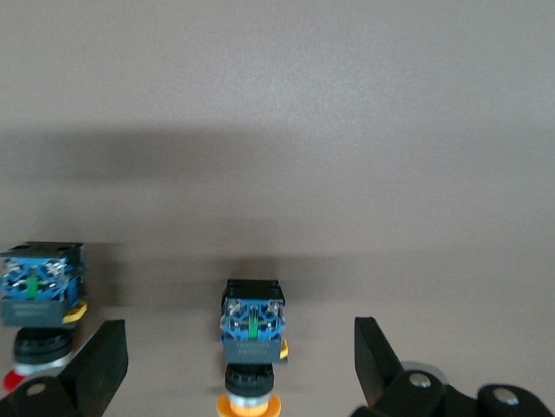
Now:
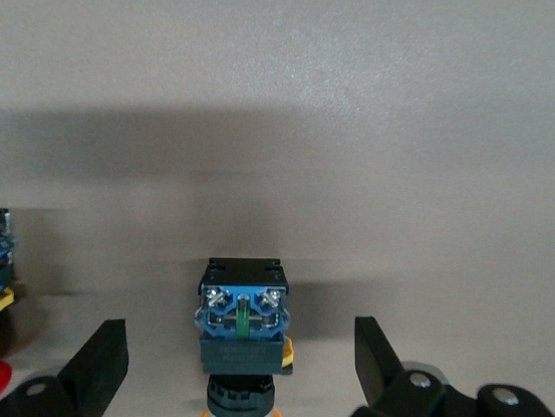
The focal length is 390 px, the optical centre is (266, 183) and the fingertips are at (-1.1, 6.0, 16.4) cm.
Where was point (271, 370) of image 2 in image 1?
[272, 360]
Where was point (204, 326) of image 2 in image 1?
[226, 328]
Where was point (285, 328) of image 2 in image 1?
[282, 329]
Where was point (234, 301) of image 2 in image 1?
[247, 311]
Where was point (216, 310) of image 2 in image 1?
[234, 317]
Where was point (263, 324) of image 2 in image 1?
[267, 327]
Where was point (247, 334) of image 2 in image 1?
[256, 334]
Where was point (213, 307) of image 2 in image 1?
[232, 315]
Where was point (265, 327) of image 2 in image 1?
[268, 329]
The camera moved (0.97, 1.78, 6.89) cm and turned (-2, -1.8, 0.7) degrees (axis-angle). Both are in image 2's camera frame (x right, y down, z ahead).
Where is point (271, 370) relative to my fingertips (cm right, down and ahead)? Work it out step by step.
In image 1: (272, 360)
Lens distortion: small
Corrected for the turn = (272, 360) rotated by (2, 1.8, -0.7) degrees = (286, 344)
Parallax in y = 344 - 370 = -26 px
Pixels from centre = 344 - 183 = 161 px
Depth = (focal length * move down - pixels from centre * move ahead) / parallax = (390 * 1.78 - 161 * 6.89) / (-26) = (694.2 - 1109.29) / (-26) = -415.09 / (-26) = 16.0 cm
Right of the camera = (x - centre x) * depth / focal length = (271 - 266) * 16.0 / 390 = 0.2 cm
Down from the camera = (y - centre y) * depth / focal length = (370 - 183) * 16.0 / 390 = 7.7 cm
From the fingertips = (right, down, depth) - fingertips = (0.2, 7.7, 16.0) - (-1.1, 6.0, 16.4) = (1.3, 1.7, -0.4) cm
Between the fingers? maybe
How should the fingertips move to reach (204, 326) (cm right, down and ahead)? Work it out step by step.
In image 1: (226, 328)
Lens distortion: small
Corrected for the turn = (226, 328) rotated by (2, 1.8, -0.7) degrees = (240, 313)
Parallax in x = 240 - 204 = 36 px
Pixels from centre = 240 - 266 = -26 px
Depth = (focal length * move right - pixels from centre * move ahead) / parallax = (390 * 0.97 - (-26) * 6.89) / 36 = (378.3 - (-179.14)) / 36 = 557.44 / 36 = 15.5 cm
Right of the camera = (x - centre x) * depth / focal length = (204 - 266) * 15.5 / 390 = -2.5 cm
Down from the camera = (y - centre y) * depth / focal length = (326 - 183) * 15.5 / 390 = 5.7 cm
From the fingertips = (right, down, depth) - fingertips = (-2.5, 5.7, 15.5) - (-1.1, 6.0, 16.4) = (-1.4, -0.3, -0.9) cm
Between the fingers? yes
